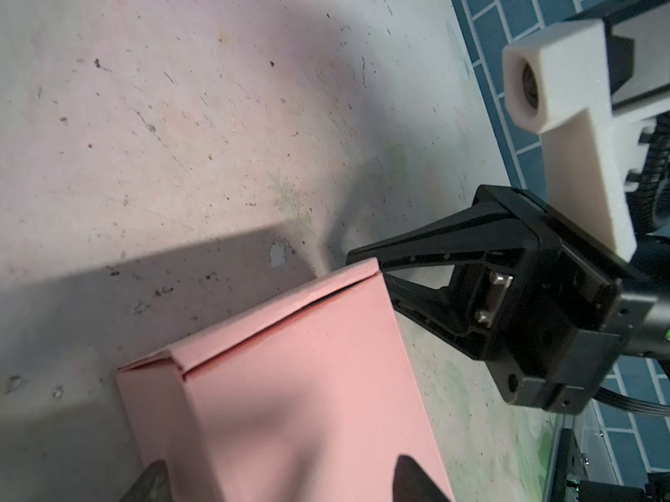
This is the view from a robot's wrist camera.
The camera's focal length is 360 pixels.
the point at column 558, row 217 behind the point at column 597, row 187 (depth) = 3.0 centimeters
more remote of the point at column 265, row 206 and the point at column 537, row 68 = The point at column 265, row 206
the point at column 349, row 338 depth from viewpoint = 12.6 centimeters
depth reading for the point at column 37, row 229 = 9.5 centimeters
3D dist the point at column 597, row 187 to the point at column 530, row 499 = 32.4 centimeters
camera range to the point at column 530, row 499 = 36.0 centimeters
